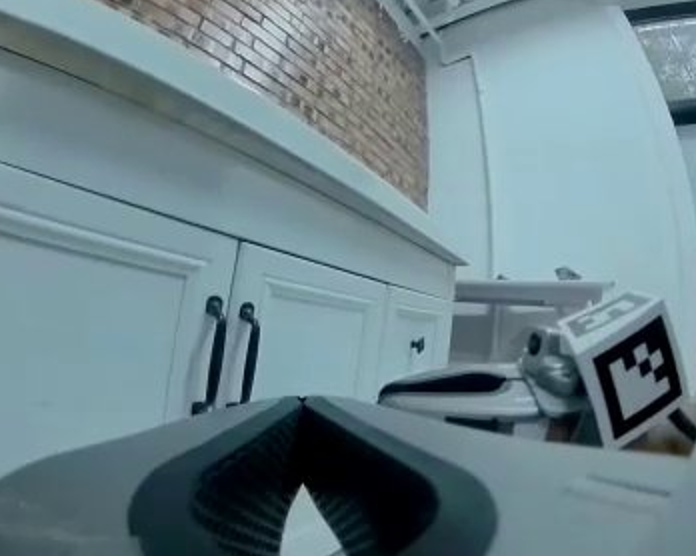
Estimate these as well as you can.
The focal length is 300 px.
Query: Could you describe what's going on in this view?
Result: A dark gripper with ridged inner surfaces points towards a row of white cabinets under a pale countertop, with a brown brick-patterned wall above. To the right is a silver and dark device beside a white cube bearing a black square pattern, with pale walls behind them.
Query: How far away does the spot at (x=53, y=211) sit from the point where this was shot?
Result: Approximately 0.161 m
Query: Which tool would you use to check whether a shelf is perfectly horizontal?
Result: A spirit level
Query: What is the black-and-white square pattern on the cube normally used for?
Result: A printed marker like that normally helps a camera work out the position and orientation of whatever it's attached to.
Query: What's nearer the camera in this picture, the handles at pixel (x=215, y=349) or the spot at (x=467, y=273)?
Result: The handles at pixel (x=215, y=349)
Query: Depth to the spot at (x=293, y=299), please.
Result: Approximately 0.367 m
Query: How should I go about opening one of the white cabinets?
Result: Grip its dark handle or knob firmly and pull gently and steadily towards you, keeping clear of the door as it moves.
